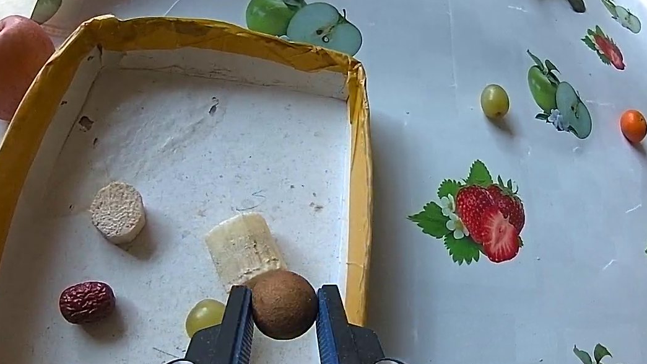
[INFO] the yellow-rimmed foam tray at pixel (220, 120) observed depth (inches): 9
